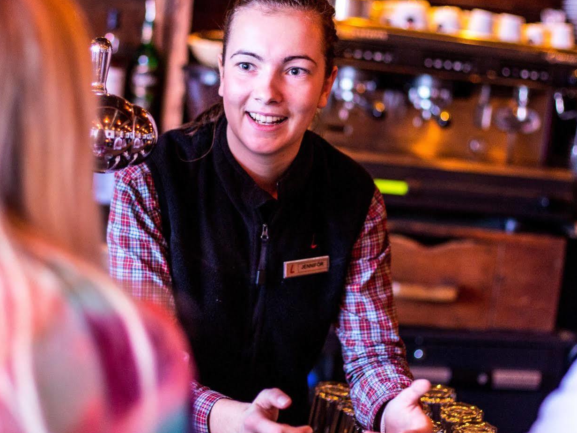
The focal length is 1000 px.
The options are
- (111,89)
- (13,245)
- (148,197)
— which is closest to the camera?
(13,245)

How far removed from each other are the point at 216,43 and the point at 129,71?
42cm

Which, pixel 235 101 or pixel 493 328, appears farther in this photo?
pixel 493 328

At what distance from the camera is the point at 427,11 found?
3.42 metres

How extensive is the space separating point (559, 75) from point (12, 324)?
2.99 m

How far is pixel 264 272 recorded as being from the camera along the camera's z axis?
1720 mm

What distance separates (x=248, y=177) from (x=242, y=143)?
2.4 inches

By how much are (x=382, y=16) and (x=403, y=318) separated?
1037mm

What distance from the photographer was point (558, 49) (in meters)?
3.42

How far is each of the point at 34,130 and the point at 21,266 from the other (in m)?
0.11

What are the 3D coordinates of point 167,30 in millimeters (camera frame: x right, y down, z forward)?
(-410, -632, 3355)

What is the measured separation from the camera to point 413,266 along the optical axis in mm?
3332

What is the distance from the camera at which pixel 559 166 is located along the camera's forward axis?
375cm

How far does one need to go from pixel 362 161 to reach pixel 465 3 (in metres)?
0.95

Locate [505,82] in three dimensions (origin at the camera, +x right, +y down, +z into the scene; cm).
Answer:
(74, -46, 340)

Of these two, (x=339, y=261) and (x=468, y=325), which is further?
(x=468, y=325)

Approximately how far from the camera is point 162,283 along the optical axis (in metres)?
1.65

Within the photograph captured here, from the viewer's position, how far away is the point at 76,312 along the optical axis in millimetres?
740

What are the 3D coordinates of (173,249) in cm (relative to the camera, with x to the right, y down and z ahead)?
(-20, 5, 168)

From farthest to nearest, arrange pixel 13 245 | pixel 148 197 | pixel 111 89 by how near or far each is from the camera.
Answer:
pixel 111 89 → pixel 148 197 → pixel 13 245

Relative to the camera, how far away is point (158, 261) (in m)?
1.66

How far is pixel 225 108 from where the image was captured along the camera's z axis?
173 centimetres

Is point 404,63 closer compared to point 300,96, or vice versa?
point 300,96
